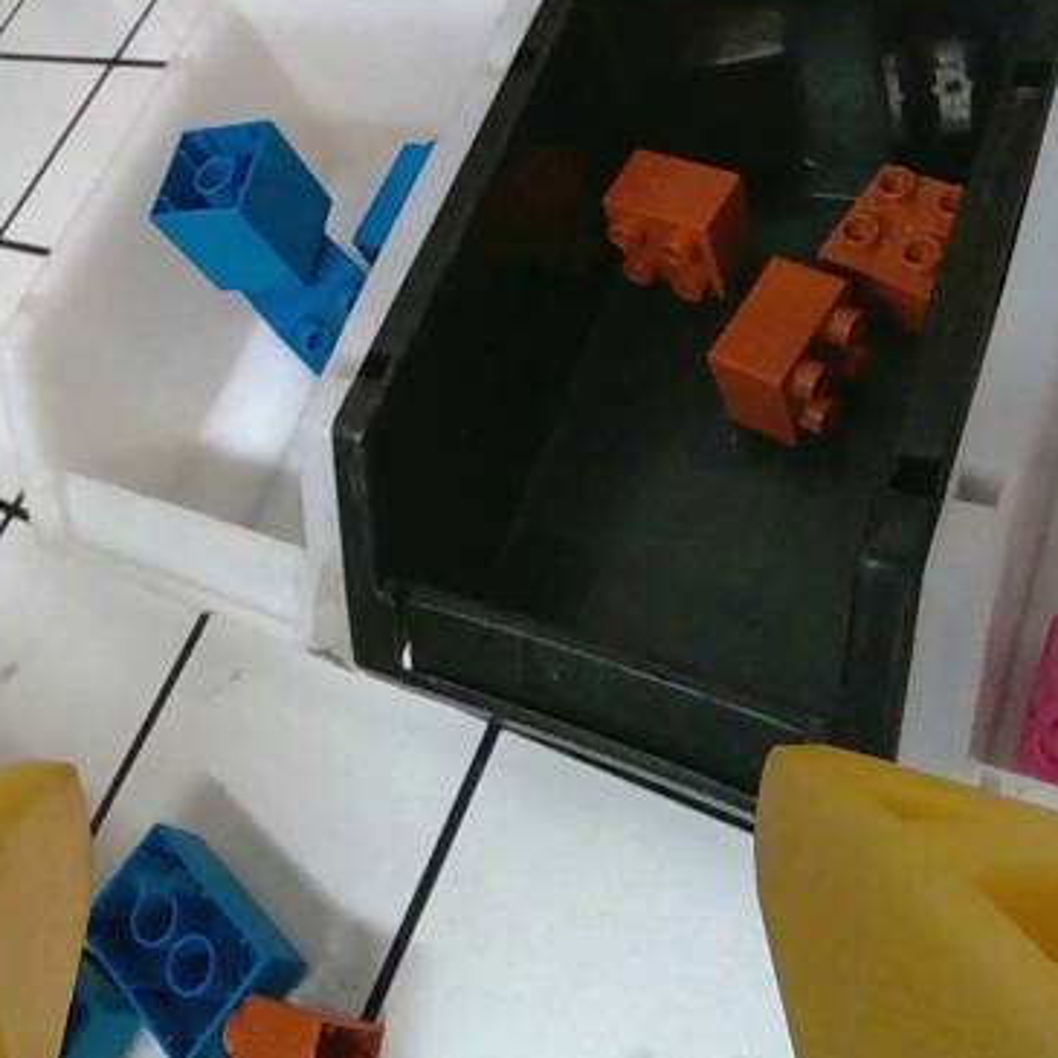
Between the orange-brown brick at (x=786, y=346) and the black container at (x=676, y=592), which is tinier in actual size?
the orange-brown brick
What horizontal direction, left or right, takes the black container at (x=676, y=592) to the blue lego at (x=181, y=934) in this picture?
left
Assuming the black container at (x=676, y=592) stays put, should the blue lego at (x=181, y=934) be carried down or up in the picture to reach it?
up
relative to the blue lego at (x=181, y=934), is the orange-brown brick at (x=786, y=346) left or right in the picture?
right
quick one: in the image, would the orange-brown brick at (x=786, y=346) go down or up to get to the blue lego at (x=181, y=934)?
down
